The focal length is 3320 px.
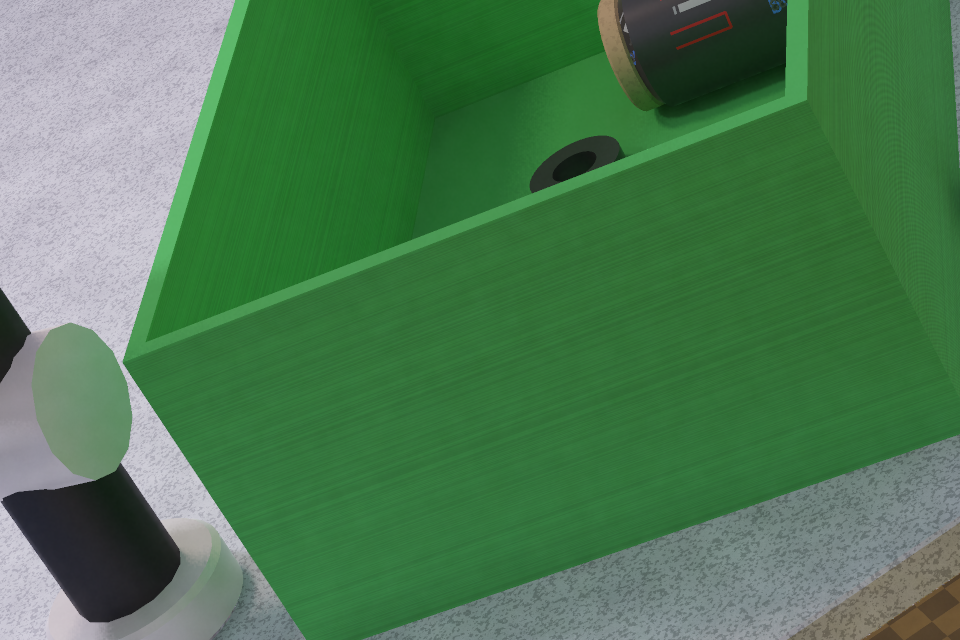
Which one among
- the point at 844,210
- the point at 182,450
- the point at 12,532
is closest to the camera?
the point at 844,210

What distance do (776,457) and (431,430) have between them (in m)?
0.186

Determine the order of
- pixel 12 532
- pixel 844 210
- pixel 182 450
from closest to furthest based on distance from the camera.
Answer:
pixel 844 210 < pixel 182 450 < pixel 12 532

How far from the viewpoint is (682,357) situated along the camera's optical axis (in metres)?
1.748

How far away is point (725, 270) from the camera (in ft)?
5.629

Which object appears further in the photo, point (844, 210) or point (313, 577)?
point (313, 577)

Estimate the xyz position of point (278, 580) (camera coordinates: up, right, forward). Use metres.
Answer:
(-0.146, -0.113, 1.857)

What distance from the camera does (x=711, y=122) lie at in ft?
7.099

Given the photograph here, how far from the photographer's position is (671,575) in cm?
178.2

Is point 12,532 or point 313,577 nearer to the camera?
point 313,577

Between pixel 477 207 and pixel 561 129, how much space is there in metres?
0.085

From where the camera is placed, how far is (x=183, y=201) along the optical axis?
1.910m

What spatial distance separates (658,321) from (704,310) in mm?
25

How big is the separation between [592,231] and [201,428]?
252 mm

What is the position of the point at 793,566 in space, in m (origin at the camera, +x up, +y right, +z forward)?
(-0.129, 0.164, 1.736)

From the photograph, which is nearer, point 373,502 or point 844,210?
point 844,210

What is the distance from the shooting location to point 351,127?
2199mm

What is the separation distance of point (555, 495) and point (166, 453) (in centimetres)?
43.2

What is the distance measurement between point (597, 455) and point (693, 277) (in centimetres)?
12.7

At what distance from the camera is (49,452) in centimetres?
185.9

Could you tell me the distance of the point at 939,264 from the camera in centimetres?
182.0

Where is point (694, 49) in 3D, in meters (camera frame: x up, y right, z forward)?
(0.175, 0.139, 2.144)

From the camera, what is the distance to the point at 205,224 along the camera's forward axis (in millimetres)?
1919
